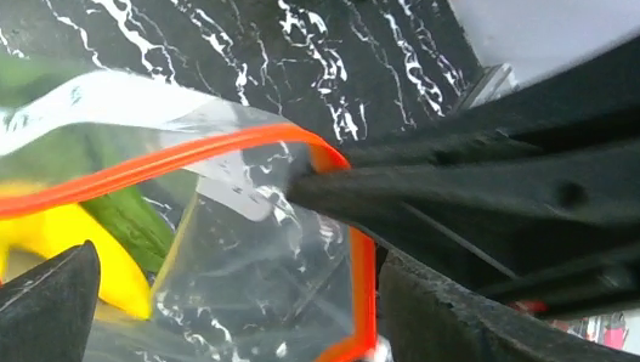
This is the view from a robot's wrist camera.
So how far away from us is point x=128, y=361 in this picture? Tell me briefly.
About 384 millimeters from the camera.
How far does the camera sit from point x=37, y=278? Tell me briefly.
I'd estimate 104 millimeters.
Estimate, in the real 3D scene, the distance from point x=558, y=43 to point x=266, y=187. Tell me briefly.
Approximately 637 millimeters.
